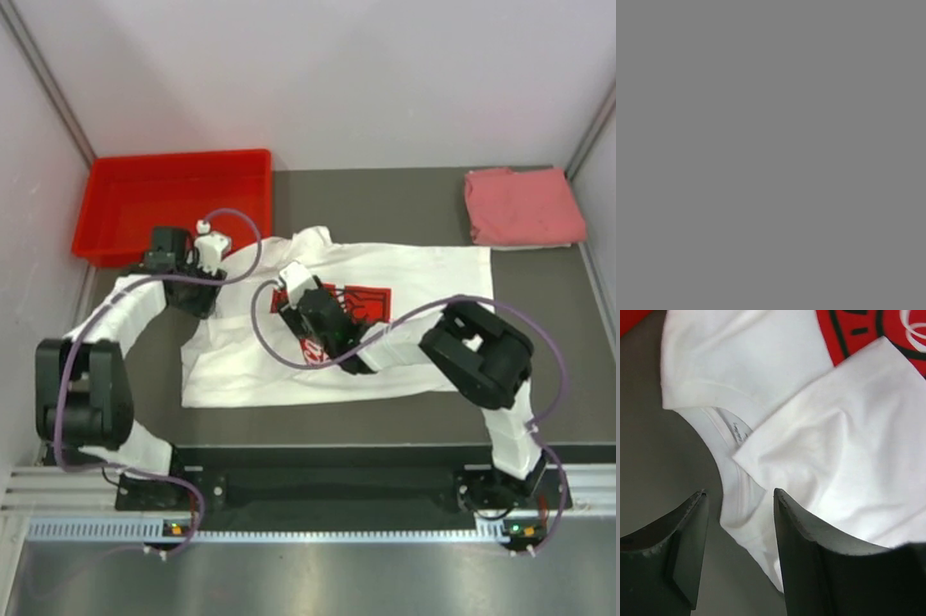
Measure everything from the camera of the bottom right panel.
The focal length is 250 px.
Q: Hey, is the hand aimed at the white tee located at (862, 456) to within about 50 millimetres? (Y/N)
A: N.
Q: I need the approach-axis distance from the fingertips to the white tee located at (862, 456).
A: 3.3 inches.
